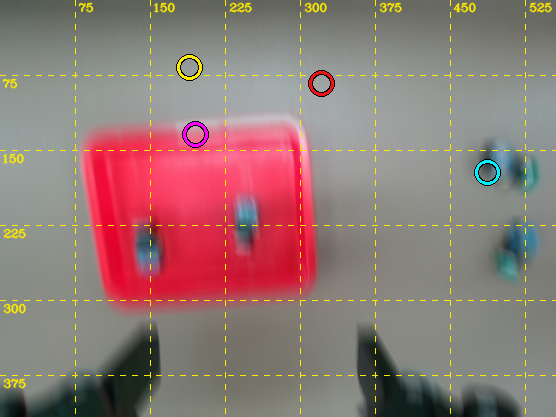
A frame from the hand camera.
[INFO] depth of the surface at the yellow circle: 49.7cm
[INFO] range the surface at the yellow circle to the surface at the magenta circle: 10.4cm
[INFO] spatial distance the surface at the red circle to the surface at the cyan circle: 30.6cm
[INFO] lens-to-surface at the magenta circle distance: 48.7cm
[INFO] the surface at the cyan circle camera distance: 54.5cm
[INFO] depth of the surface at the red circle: 51.0cm
